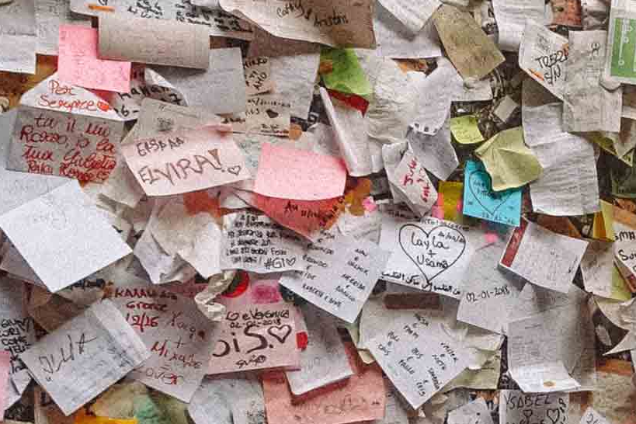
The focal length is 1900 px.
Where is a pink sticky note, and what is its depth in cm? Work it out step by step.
Pixel: (299, 173)
Opposite edges: (257, 168), (347, 180)
Size in the image = √((347 − 257)² + (180 − 168)²) = 91 px
Actual size ≈ 7.2 cm
Distance = focal length × actual size / size in the image = 1900 × 7.2 / 91 = 150.3 cm
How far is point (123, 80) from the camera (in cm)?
143.2
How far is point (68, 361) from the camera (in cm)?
141.0
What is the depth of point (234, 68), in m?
1.48
